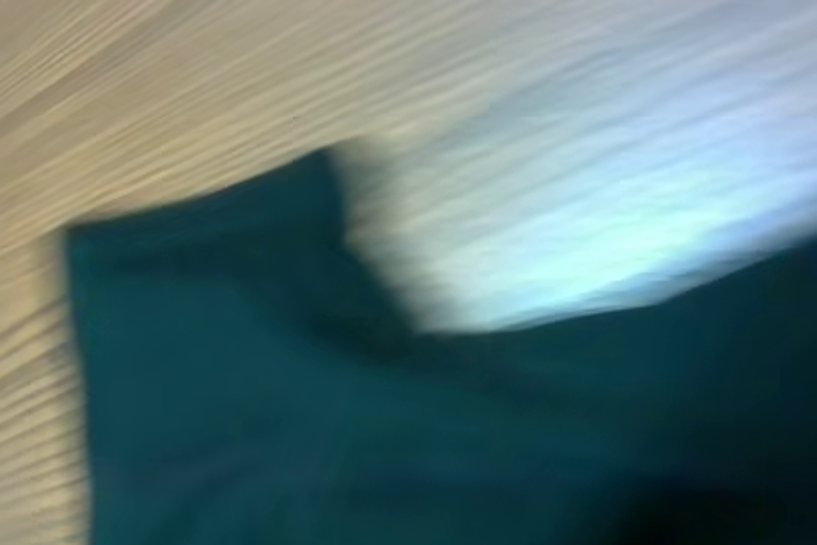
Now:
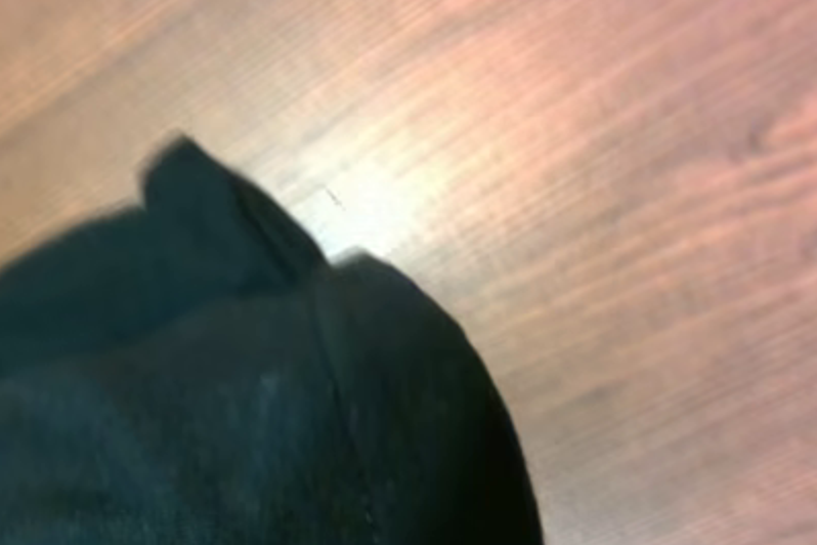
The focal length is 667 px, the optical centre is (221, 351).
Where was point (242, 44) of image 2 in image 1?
out of view
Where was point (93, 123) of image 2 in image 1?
out of view
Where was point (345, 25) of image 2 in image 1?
out of view
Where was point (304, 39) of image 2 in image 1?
out of view
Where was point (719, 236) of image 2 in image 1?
out of view
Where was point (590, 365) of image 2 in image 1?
out of view
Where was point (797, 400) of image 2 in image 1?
out of view
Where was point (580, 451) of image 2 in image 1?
out of view
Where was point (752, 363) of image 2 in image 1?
out of view
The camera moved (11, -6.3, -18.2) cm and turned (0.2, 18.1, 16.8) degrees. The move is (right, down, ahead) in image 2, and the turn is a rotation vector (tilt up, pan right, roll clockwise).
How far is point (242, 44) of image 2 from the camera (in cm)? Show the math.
Same point in image 1: out of view, so can't triangulate
Estimated depth: about 35.0 cm
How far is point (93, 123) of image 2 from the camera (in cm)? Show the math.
Same point in image 1: out of view, so can't triangulate
Estimated depth: about 37.6 cm
